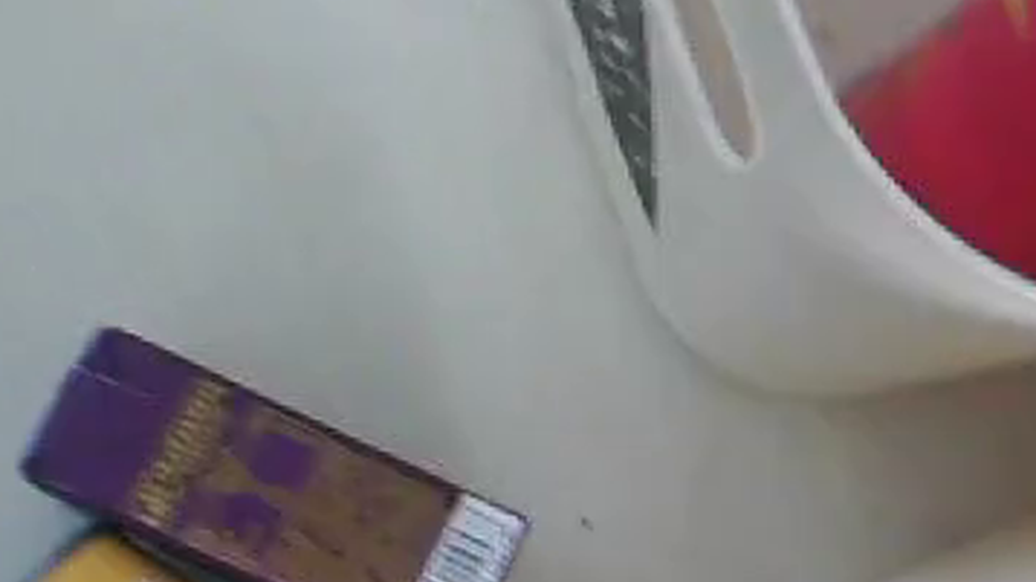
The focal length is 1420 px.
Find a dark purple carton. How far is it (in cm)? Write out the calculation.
Position in the image: (163, 447)
Edges: (237, 578), (311, 421)
Apparent size = √((311 − 237)² + (578 − 421)²) = 174 px
Physical size ≈ 3.1 cm
Distance = focal length × physical size / apparent size = 1420 × 3.1 / 174 = 25.3 cm
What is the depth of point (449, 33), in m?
0.320
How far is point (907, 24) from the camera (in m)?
0.335
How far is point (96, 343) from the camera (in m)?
0.253
